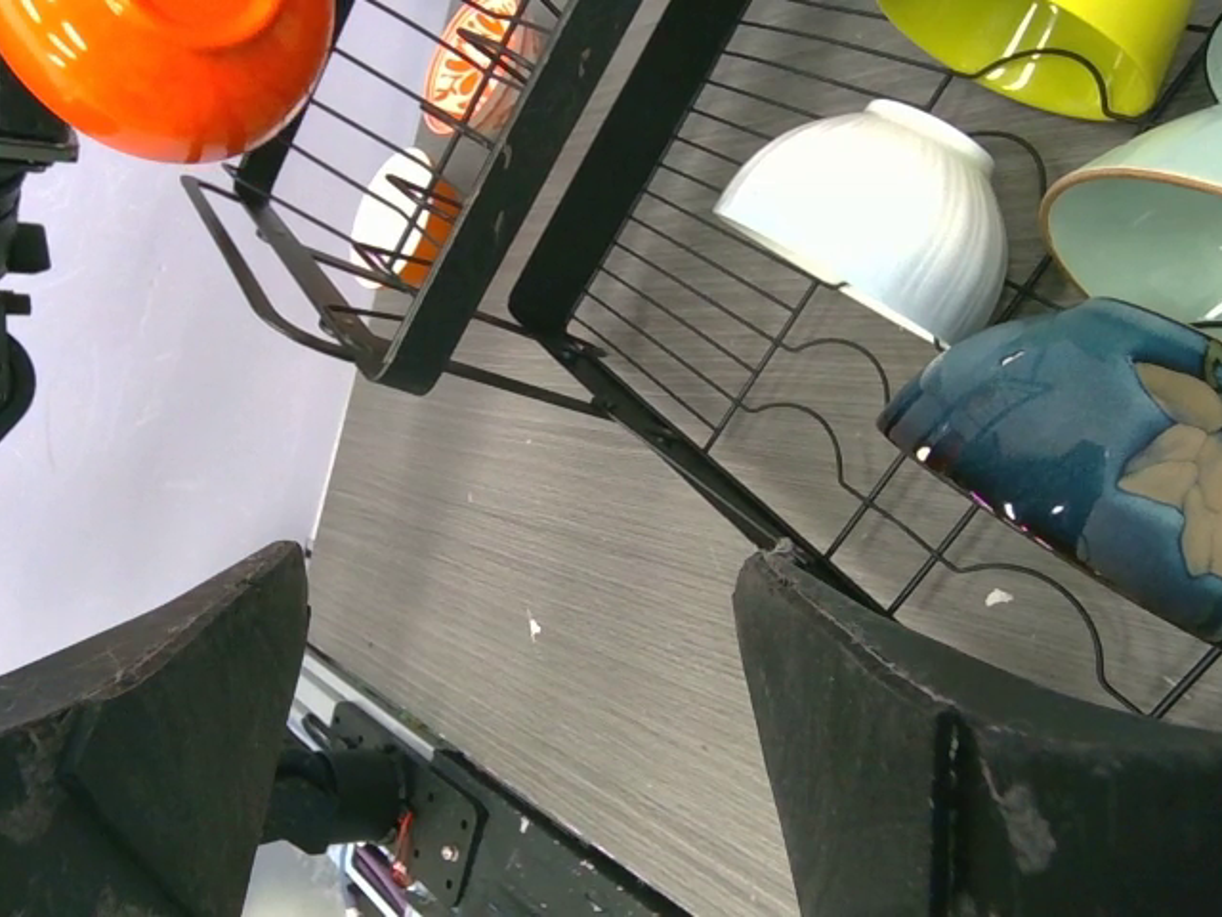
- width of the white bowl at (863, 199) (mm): 95
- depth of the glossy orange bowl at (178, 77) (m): 0.246
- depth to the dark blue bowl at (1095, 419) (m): 0.213
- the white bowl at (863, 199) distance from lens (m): 0.287
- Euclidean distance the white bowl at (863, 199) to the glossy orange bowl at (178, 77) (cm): 22.7
